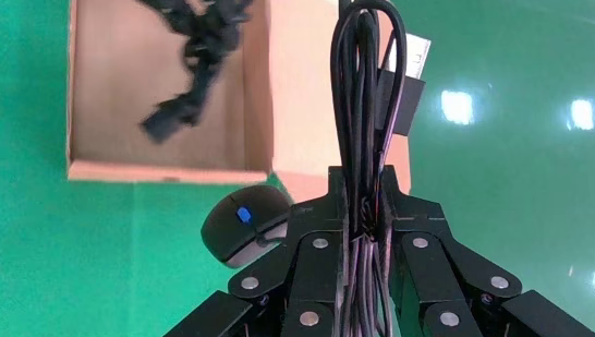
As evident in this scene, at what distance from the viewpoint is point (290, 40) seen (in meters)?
0.51

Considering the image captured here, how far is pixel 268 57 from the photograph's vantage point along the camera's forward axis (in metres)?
0.50

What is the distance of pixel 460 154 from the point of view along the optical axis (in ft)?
2.17

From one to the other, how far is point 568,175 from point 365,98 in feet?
2.52

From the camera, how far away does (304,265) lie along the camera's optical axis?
0.10 meters

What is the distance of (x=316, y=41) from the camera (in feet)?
1.76

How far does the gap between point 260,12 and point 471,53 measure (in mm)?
360

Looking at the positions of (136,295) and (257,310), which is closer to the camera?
(257,310)

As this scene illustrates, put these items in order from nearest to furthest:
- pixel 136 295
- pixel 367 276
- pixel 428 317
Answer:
pixel 428 317 < pixel 367 276 < pixel 136 295

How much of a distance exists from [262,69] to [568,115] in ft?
1.92

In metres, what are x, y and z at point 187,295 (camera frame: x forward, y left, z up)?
(0.463, 0.104, -0.122)

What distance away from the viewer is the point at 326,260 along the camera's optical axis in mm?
106

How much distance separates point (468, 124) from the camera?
0.68m

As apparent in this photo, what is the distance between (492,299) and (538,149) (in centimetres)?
74.0

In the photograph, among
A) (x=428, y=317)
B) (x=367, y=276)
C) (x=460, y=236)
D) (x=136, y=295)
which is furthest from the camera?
(x=460, y=236)

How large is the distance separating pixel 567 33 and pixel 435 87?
368 millimetres

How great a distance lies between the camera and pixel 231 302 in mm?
96

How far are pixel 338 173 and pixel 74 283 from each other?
0.36m

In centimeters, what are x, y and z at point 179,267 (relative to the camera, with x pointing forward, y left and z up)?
(46.5, 11.3, -9.6)

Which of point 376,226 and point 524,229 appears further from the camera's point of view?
point 524,229

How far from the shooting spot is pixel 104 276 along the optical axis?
1.429 feet

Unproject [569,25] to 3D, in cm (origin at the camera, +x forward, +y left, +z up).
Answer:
(84.3, -50.3, 26.4)

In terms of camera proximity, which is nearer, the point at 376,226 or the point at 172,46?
the point at 376,226
